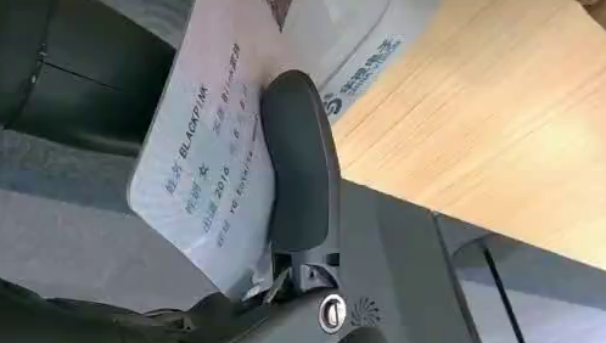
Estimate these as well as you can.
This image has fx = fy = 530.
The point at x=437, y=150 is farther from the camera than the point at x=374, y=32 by 4 in.
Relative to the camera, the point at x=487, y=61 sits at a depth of 9 in.
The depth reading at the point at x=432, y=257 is 45 in.
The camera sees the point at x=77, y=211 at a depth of 54 in.
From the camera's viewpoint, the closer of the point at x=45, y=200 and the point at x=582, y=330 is the point at x=45, y=200.
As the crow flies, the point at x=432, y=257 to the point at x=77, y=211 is 36 in.
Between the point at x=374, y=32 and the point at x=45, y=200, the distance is 52 in.
